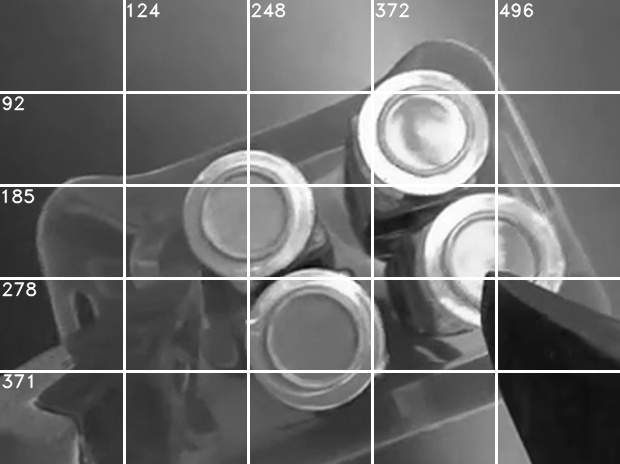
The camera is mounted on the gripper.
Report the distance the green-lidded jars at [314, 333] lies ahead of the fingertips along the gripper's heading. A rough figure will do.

68 millimeters

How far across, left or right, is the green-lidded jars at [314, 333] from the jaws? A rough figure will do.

left: 2 millimeters

